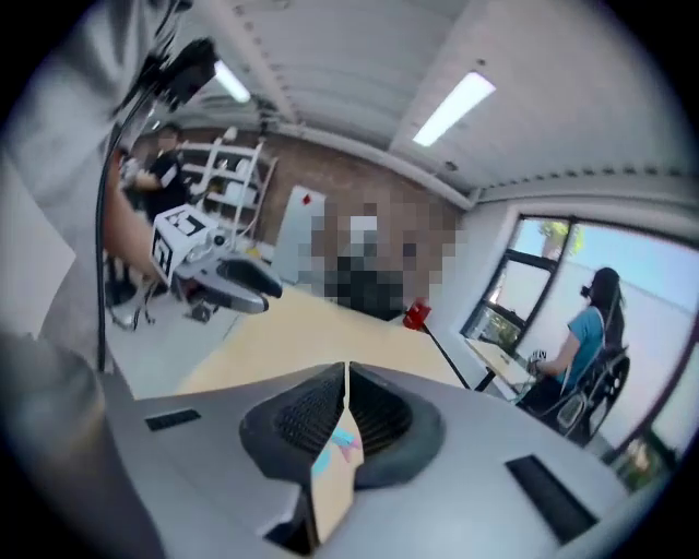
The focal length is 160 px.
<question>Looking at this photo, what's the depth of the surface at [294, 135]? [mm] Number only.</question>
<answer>2458</answer>
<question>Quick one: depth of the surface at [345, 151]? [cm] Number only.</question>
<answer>250.3</answer>
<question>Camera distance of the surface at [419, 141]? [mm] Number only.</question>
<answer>1548</answer>
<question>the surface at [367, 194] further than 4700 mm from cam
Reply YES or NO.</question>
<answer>NO</answer>
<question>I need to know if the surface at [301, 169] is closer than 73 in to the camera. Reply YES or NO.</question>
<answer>NO</answer>
